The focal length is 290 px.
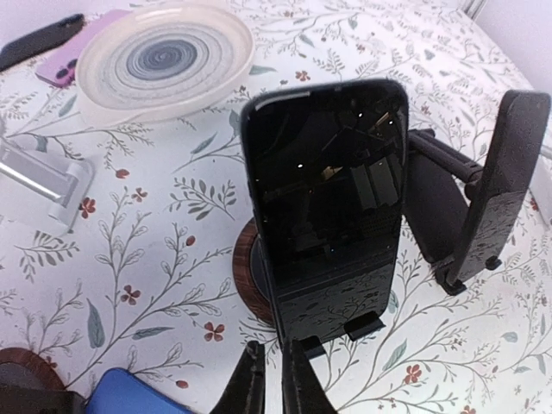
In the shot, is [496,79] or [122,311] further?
[496,79]

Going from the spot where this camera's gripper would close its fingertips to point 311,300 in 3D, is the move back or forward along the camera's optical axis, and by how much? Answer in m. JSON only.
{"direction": "forward", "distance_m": 0.049}

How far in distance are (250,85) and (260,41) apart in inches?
3.10

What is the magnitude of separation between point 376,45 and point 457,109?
0.132 metres

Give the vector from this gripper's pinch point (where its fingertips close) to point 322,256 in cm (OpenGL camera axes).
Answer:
(2.2, 2.8, -3.6)

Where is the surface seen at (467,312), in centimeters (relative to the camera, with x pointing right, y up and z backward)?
(16.1, -9.1, -19.7)

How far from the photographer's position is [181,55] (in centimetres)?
26.4

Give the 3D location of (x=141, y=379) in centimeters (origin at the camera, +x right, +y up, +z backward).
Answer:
(-8.6, -11.5, -15.5)

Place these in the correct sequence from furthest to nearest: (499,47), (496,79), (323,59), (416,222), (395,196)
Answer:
1. (499,47)
2. (496,79)
3. (323,59)
4. (416,222)
5. (395,196)

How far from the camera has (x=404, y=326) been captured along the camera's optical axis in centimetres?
18.9

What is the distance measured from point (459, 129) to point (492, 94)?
147 mm

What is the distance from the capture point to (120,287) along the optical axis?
0.587ft

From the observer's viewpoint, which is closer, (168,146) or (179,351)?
(179,351)

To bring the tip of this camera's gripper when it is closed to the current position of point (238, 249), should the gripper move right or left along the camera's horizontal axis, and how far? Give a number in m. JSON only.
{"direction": "left", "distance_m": 0.024}

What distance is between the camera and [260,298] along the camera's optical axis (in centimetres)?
18.0

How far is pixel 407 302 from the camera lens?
197 millimetres

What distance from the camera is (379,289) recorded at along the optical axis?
159mm

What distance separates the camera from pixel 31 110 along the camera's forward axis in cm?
23.2

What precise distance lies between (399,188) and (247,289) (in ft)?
0.368

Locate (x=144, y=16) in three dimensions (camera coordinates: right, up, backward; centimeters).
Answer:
(-15.2, 22.0, -27.7)

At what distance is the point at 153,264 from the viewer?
189 millimetres

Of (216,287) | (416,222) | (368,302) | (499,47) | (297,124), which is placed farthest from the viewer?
(499,47)

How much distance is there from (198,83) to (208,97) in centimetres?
3.6

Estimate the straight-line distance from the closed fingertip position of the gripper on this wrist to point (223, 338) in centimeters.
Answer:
9.4

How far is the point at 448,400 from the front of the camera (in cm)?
16.5

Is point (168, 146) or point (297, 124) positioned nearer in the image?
point (297, 124)

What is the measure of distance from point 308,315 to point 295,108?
4.17 inches
